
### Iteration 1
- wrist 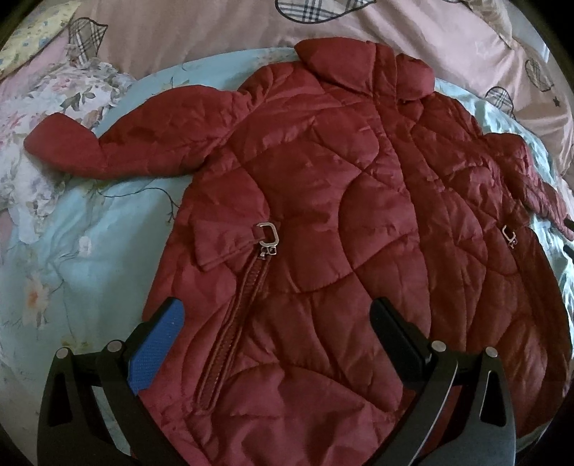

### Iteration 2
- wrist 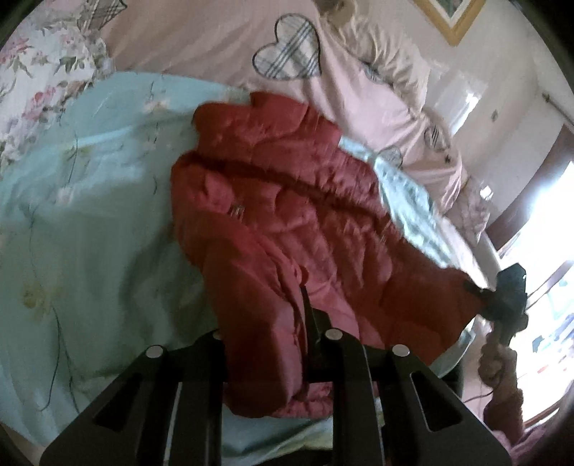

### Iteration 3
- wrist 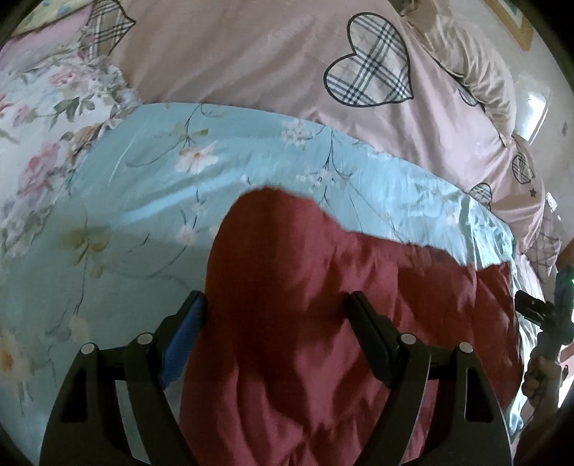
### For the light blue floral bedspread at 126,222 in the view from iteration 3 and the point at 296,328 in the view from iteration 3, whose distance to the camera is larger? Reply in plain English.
The light blue floral bedspread at 126,222 in the view from iteration 3, I'd say.

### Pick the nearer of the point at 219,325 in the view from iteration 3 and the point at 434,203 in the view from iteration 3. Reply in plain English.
The point at 219,325 in the view from iteration 3 is in front.

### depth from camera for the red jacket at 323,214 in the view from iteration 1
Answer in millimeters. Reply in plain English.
It's roughly 187 millimetres from the lens.

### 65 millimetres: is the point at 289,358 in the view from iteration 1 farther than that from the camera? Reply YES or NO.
YES

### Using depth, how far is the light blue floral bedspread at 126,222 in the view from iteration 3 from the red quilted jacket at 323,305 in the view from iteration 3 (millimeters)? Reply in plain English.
The distance is about 252 millimetres.

